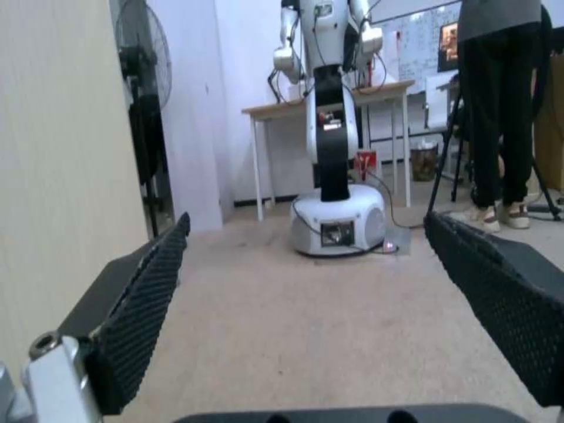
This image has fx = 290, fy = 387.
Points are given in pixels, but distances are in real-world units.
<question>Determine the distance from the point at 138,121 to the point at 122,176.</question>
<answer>1.01 m</answer>
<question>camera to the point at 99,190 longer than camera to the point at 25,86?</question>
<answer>Yes</answer>
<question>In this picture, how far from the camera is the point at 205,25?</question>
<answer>2.27 m</answer>
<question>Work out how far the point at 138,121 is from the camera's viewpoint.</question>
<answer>2.18 m</answer>
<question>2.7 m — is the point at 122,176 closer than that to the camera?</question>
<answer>Yes</answer>
